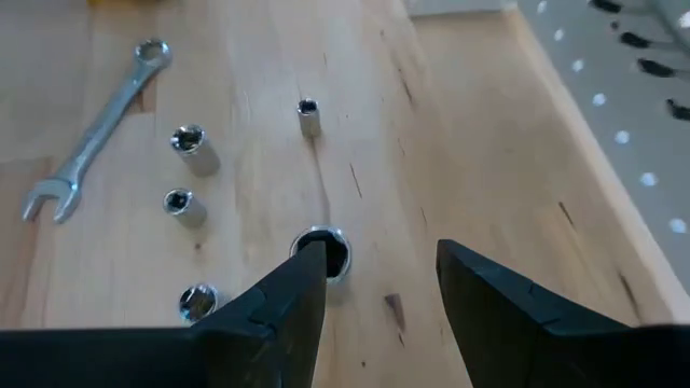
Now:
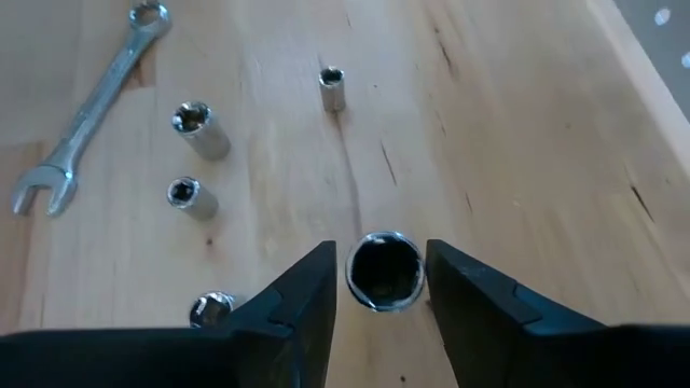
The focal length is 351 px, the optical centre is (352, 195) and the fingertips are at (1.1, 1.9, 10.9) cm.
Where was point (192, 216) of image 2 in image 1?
[183, 224]
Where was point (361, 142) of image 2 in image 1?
[333, 163]
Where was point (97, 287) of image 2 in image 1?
[96, 285]
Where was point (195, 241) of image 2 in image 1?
[185, 246]
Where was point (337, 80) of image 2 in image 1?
[313, 110]
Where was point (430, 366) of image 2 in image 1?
[390, 353]
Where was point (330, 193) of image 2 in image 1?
[305, 206]
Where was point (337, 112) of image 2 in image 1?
[314, 137]
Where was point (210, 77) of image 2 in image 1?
[204, 105]
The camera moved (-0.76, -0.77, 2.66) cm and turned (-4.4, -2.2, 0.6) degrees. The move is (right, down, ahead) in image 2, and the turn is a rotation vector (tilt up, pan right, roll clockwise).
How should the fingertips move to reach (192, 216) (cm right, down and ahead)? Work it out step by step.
In image 1: (183, 224)
Lens distortion: small
Without the rotation = (183, 224) rotated by (4.4, 2.2, -0.6) degrees = (200, 198)
Parallax in y = 198 − 216 = -18 px
Pixels from centre = 198 − 195 = 3 px
Depth = (focal length × move down − pixels from centre × move ahead) ÷ parallax = (351 × (-0.77) − 3 × 2.66) ÷ (-18) = (-270.27 − 7.98) ÷ (-18) = -278.25 ÷ (-18) = 15.5 cm
Right of the camera = (x − centre x) × depth ÷ focal length = (192 − 352) × 15.5 ÷ 351 = -7.1 cm
Down from the camera = (y − centre y) × depth ÷ focal length = (216 − 195) × 15.5 ÷ 351 = 0.9 cm
Offset = (right, down, depth) − fingertips = (-7.1, 0.9, 15.5) − (1.1, 1.9, 10.9) = (-8.2, -1.0, 4.6) cm
Would closing now pinch that exact spot? no
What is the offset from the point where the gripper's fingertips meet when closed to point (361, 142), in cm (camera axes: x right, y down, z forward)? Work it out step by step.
In image 1: (333, 163)
Lens distortion: small
Without the rotation = (333, 163) rotated by (4.4, 2.2, -0.6) degrees = (346, 136)
Parallax in x = 346 − 361 = -15 px
Pixels from centre = 346 − 352 = -6 px
Depth = (focal length × move right − pixels from centre × move ahead) ÷ parallax = (351 × (-0.76) − (-6) × 2.66) ÷ (-15) = (-266.76 − (-15.96)) ÷ (-15) = -250.8 ÷ (-15) = 16.7 cm
Right of the camera = (x − centre x) × depth ÷ focal length = (361 − 352) × 16.7 ÷ 351 = 0.4 cm
Down from the camera = (y − centre y) × depth ÷ focal length = (142 − 195) × 16.7 ÷ 351 = -2.5 cm
Offset = (right, down, depth) − fingertips = (0.4, -2.5, 16.7) − (1.1, 1.9, 10.9) = (-0.7, -4.4, 5.8) cm
Would closing now pinch that exact spot? no
